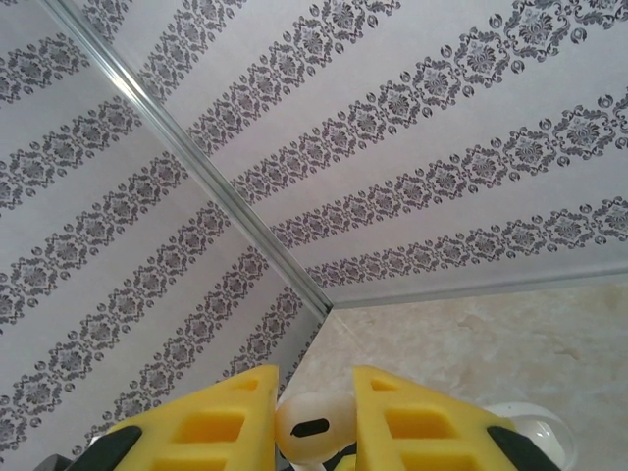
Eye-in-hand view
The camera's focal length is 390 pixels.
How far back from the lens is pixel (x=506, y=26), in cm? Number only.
41.5

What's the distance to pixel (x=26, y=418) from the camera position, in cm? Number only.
57.3

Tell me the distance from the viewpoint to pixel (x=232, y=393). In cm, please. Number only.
7.6

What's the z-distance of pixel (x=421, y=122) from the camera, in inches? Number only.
21.2

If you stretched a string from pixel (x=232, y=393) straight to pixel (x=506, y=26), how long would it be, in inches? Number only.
19.1

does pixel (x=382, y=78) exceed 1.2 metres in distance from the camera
No

